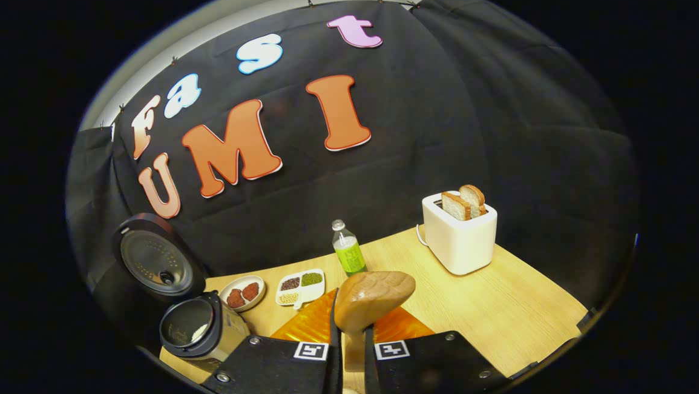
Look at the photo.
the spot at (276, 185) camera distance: 64cm.
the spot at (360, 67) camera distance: 55cm.
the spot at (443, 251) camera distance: 42cm.
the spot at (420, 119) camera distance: 62cm.
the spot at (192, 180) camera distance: 57cm.
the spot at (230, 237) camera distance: 67cm.
